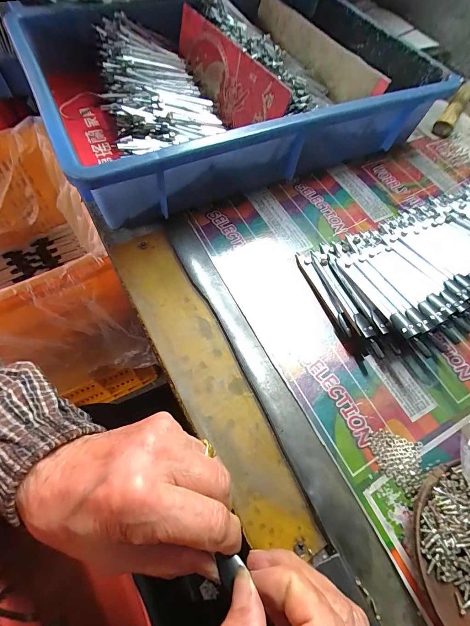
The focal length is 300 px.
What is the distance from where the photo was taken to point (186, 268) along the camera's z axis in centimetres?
27.9

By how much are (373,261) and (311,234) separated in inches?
2.71

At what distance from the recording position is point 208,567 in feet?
0.507

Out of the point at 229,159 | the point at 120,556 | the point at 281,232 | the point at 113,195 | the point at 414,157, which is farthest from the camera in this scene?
the point at 414,157

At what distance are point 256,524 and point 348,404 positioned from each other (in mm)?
108

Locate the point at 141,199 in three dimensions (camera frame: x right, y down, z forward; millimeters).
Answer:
(-85, -103, 271)

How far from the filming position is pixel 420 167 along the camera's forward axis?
38.5 centimetres

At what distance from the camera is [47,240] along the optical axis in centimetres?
71.2

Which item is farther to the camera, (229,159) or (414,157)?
(414,157)

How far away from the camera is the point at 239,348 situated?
0.249m

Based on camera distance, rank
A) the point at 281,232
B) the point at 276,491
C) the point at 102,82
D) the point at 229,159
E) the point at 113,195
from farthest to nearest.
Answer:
1. the point at 102,82
2. the point at 281,232
3. the point at 229,159
4. the point at 113,195
5. the point at 276,491

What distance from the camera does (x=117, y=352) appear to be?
1.967ft

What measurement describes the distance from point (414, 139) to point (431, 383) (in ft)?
1.109

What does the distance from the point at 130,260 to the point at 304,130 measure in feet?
0.674

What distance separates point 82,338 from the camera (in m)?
0.532

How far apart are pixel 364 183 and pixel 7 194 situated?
2.160 feet

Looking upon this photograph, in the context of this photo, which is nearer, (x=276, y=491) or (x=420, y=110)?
(x=276, y=491)

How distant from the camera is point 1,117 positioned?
620mm

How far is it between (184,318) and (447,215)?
0.984 ft

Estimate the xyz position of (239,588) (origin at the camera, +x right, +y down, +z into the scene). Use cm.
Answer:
(0.2, 13.1, 14.2)

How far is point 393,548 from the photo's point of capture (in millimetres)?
197

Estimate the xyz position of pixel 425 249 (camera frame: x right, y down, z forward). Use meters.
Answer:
(0.185, -0.062, 0.298)
